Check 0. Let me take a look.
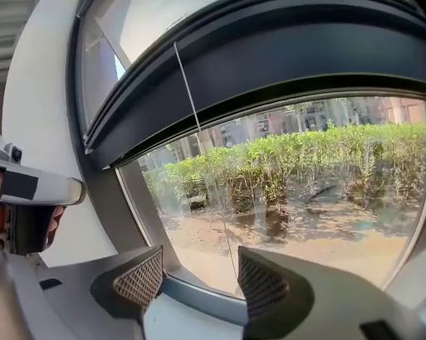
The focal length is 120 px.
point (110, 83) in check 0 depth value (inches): 14.6
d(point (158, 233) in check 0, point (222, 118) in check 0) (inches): 23.5
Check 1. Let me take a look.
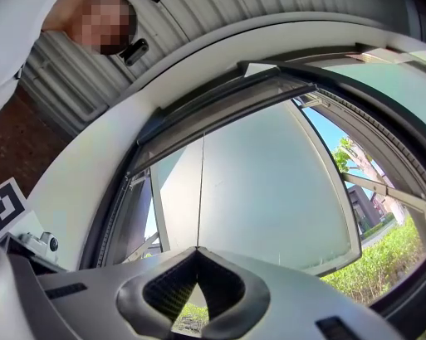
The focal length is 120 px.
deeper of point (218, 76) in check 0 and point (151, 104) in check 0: point (151, 104) in check 0
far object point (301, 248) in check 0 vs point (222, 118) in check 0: point (301, 248) in check 0
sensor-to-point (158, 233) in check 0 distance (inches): 21.0
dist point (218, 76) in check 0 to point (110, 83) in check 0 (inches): 22.0
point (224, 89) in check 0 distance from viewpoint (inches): 4.9
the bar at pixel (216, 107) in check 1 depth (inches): 22.4
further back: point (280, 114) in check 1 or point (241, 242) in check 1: point (280, 114) in check 1
